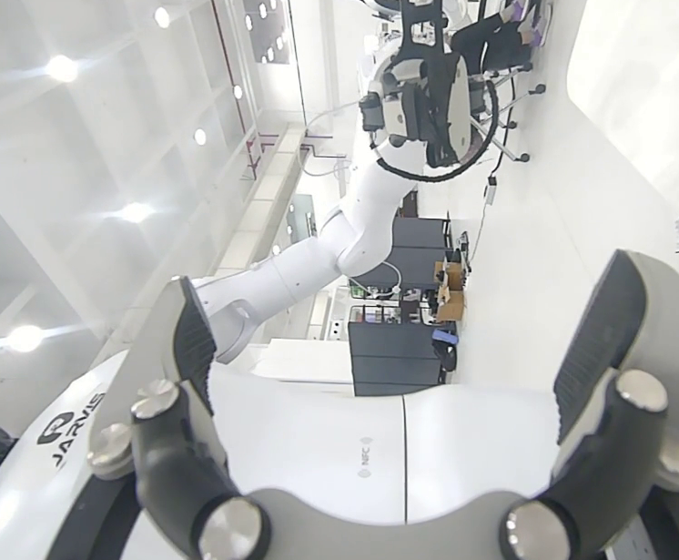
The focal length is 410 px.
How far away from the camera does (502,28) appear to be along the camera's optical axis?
2495mm

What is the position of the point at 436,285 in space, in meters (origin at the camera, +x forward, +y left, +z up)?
(5.160, -1.290, -0.045)

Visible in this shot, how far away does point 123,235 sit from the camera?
5.350 metres

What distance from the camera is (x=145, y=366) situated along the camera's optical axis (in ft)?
0.322

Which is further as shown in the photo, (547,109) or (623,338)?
(547,109)

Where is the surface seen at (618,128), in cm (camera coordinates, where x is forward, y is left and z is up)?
(44.1, -34.3, 18.6)

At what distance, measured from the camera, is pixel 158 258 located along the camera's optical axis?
589.6cm

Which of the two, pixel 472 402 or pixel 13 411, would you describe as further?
pixel 13 411

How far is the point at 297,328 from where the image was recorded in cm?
685.4

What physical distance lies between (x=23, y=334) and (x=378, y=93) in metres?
5.491

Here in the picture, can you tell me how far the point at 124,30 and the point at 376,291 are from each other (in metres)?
4.535

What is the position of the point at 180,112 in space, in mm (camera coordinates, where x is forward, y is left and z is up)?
(5908, 2200, 2413)

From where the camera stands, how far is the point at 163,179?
5803 millimetres

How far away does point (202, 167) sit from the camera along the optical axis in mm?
6490

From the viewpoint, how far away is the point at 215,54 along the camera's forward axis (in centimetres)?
657.7

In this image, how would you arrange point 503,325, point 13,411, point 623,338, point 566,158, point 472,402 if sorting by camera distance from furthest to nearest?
point 13,411 → point 503,325 → point 566,158 → point 472,402 → point 623,338

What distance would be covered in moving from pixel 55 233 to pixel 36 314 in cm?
88.9

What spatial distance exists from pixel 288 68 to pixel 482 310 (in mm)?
5529

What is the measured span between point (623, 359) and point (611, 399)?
10 millimetres

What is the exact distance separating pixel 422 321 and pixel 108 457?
211.59 inches

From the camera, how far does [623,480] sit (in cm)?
5.9

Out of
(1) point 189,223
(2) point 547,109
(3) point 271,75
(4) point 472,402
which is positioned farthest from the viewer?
(3) point 271,75

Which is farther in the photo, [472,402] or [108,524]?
[472,402]
